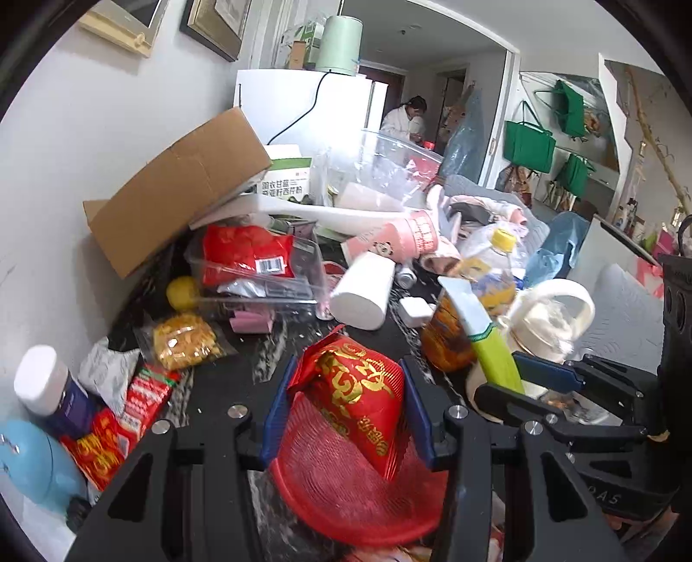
camera proximity the cardboard box located at x=181, y=186 vs the surface at x=317, y=337 = the cardboard box located at x=181, y=186
farther-by the white roll located at x=363, y=289 vs the pouch located at x=484, y=342 = 23.9 cm
the surface at x=422, y=443 observed depth = 7.2 cm
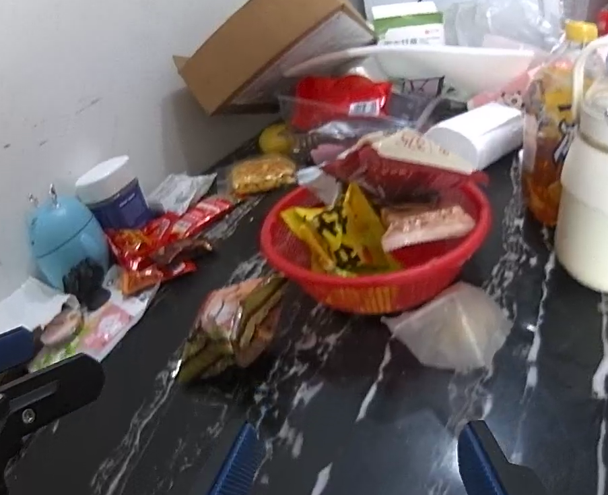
camera proximity the surface at x=376, y=426 vs the surface at x=553, y=228 = the surface at x=376, y=426
farther-by the surface at x=338, y=39 vs the brown snack packet located at x=231, y=330 = 31.5 cm
the surface at x=486, y=385 observed depth = 23.0 cm
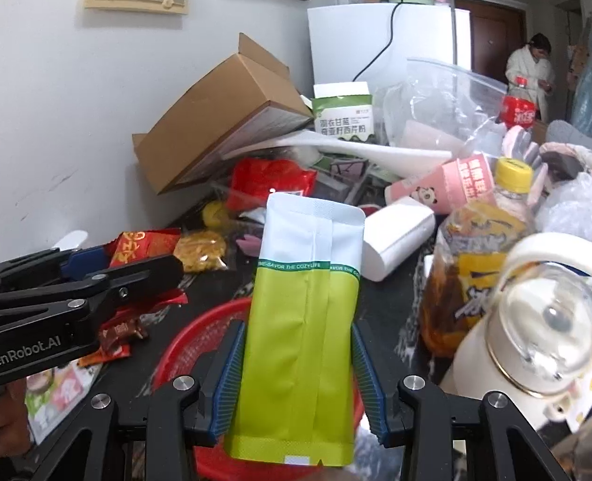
camera proximity the cream jug located at x=539, y=334 vs the orange drink bottle located at x=479, y=259 = the cream jug
farther-by the surface at x=328, y=13 vs the green-and-white pouch located at x=299, y=320 = 58.0 cm
the surface at x=106, y=407 observed depth = 5.9 cm
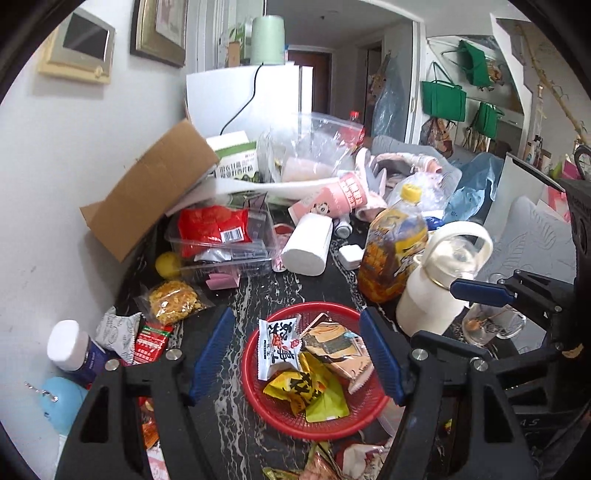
camera proximity the red sachet located at x=151, y=341 vs the red basket located at x=334, y=421 = the red basket
farther-by the surface at x=358, y=108 vs the surface at x=192, y=302 = 220.0 cm
the white packet located at x=277, y=347 observed depth = 22.5 cm
